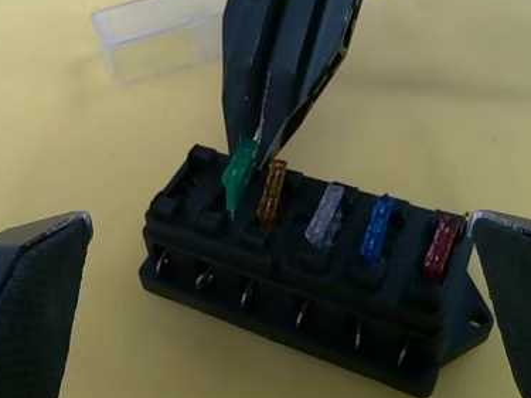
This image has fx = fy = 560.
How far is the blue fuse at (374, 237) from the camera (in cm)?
15.9
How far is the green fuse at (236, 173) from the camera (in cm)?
16.5
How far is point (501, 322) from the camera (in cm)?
9.2
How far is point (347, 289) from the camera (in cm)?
14.8
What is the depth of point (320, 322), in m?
0.161
